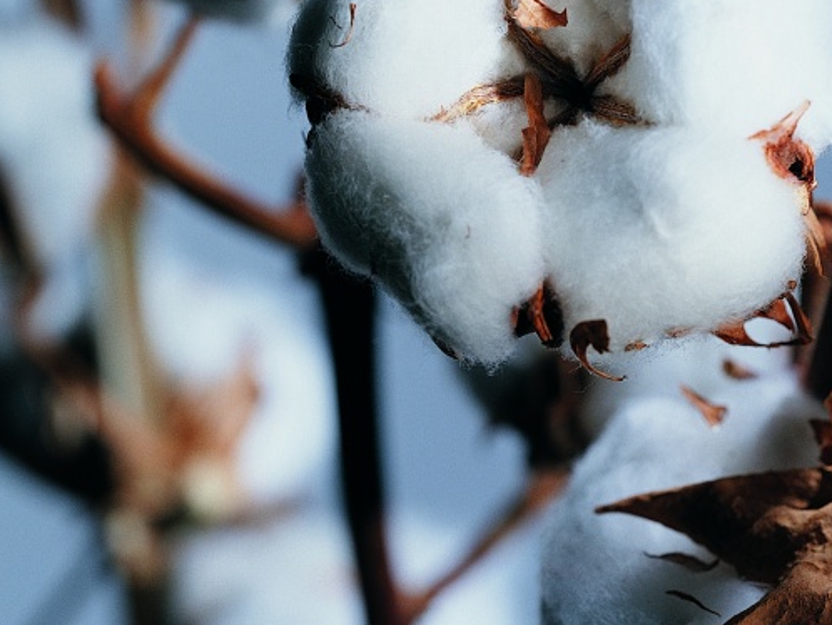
depth of the thin branch at column 192, row 172: 41.7 centimeters
depth of the surface at column 603, row 179: 27.9 centimeters
depth of the surface at column 667, row 460: 33.0 centimeters
depth of the surface at column 776, row 204: 27.5 centimeters
